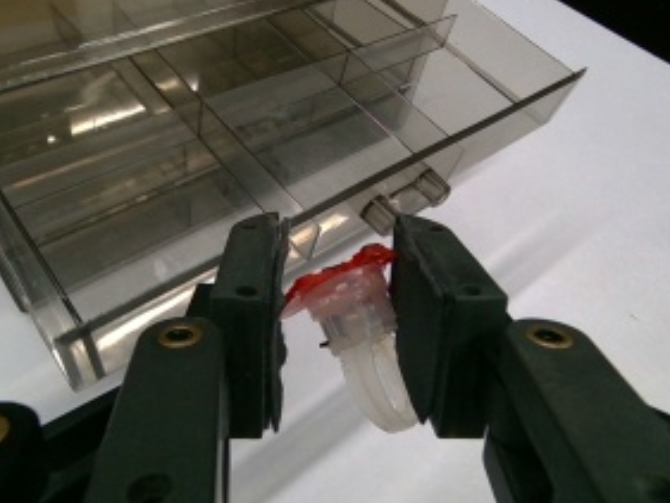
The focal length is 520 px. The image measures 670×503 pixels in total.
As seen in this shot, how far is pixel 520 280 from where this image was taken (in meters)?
0.273

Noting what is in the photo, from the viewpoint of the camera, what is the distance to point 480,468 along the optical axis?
206 mm

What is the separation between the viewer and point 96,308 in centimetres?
21.4

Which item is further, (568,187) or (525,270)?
(568,187)

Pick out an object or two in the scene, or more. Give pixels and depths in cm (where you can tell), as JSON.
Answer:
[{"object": "clear plastic band", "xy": [346, 315]}, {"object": "small knob", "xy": [406, 194], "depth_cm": 17.7}]

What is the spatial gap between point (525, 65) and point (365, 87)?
71mm

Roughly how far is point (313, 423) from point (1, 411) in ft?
0.510

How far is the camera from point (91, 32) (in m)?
0.199

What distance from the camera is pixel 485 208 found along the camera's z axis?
301 millimetres

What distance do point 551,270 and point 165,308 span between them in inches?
8.99

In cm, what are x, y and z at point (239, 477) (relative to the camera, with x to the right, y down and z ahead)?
(-3.5, 8.2, 18.5)

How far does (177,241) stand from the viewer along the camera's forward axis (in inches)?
9.64

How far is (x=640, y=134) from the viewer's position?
15.00 inches

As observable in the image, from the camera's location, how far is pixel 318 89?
0.222m

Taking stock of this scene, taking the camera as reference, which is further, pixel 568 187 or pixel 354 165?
pixel 568 187

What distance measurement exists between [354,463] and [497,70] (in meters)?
0.184

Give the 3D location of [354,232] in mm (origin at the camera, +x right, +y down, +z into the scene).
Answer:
(6, -6, 175)

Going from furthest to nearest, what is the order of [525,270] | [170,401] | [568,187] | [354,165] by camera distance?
[568,187] > [354,165] > [525,270] > [170,401]
